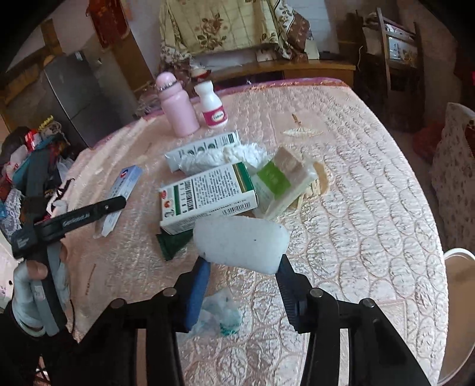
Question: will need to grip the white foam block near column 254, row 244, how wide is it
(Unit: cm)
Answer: Roughly 2.9cm

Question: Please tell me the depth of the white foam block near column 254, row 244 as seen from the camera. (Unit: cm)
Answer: Roughly 9.5cm

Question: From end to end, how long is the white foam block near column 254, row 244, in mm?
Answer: Roughly 56mm

